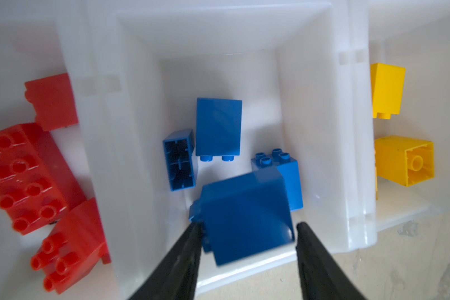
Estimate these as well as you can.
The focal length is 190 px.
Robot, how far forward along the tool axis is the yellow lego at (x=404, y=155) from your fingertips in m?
0.070 m
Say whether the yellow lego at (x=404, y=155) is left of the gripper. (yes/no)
no
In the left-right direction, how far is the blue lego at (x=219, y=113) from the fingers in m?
left 0.020 m
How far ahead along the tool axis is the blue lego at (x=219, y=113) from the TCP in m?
0.061 m
